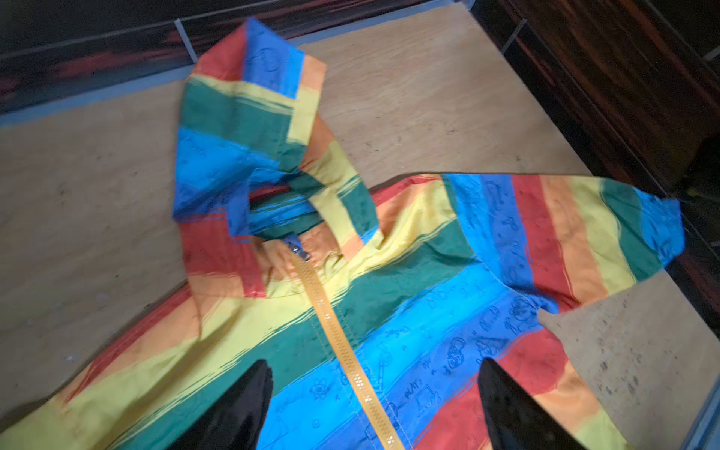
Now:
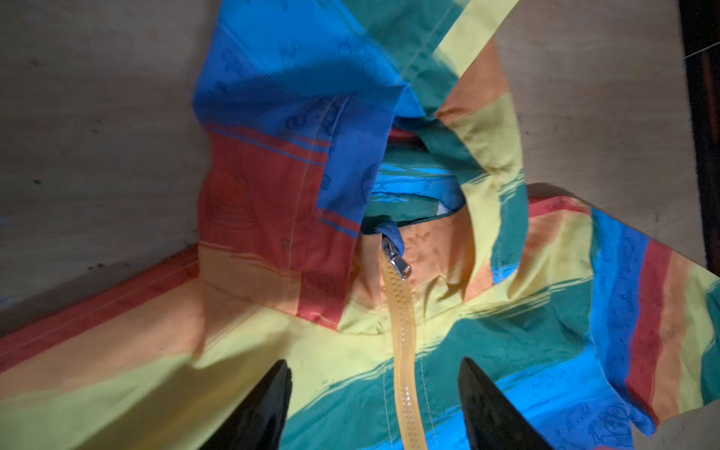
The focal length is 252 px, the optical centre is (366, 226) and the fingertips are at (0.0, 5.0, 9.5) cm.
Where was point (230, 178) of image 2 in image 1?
[191, 239]
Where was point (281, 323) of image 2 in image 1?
[237, 302]
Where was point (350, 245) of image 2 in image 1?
[251, 248]
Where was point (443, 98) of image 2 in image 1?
[300, 159]
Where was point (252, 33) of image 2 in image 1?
[192, 175]
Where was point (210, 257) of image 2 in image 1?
[194, 280]
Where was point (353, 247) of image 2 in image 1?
[254, 249]
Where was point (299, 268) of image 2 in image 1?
[236, 269]
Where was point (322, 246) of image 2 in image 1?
[240, 254]
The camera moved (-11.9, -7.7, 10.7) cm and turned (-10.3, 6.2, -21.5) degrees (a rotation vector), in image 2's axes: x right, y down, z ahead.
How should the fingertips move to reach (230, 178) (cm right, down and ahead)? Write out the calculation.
Same point in image 1: (191, 239)
Lens distortion: small
Without the rotation = (191, 239) rotated by (10.3, -6.2, 21.5) degrees = (158, 115)
Disparity in x = 158 - 230 = -72 px
Pixels from centre = 158 - 366 = -208 px
Depth = (focal length * move right - pixels from centre * move ahead) / disparity = (252 * (-11.9) - (-208) * 10.7) / (-72) = (-2998.8 - (-2225.6)) / (-72) = -773.2 / (-72) = 10.7 cm
Right of the camera = (x - centre x) * depth / focal length = (230 - 366) * 10.7 / 252 = -5.8 cm
Down from the camera = (y - centre y) * depth / focal length = (178 - 226) * 10.7 / 252 = -2.0 cm
From the fingertips = (right, down, depth) - fingertips = (-5.8, -2.0, 10.7) - (0.0, 5.0, 9.5) = (-5.8, -7.0, 1.2) cm
Between the fingers? no
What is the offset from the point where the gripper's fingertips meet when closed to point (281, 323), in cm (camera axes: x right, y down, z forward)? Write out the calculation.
Same point in image 1: (237, 302)
Lens distortion: small
Without the rotation = (237, 302) rotated by (10.3, -6.2, 21.5) degrees = (192, 200)
Disparity in y = 200 - 323 = -123 px
Pixels from centre = 200 - 226 = -26 px
Depth = (focal length * move down - pixels from centre * move ahead) / disparity = (252 * (-7.7) - (-26) * 10.7) / (-123) = (-1940.4 - (-278.2)) / (-123) = -1662.2 / (-123) = 13.5 cm
Right of the camera ~ -4.5 cm
Down from the camera ~ 4.8 cm
From the fingertips = (right, down, depth) - fingertips = (-4.5, 4.8, 13.5) - (0.0, 5.0, 9.5) = (-4.5, -0.2, 4.0) cm
Between the fingers? no
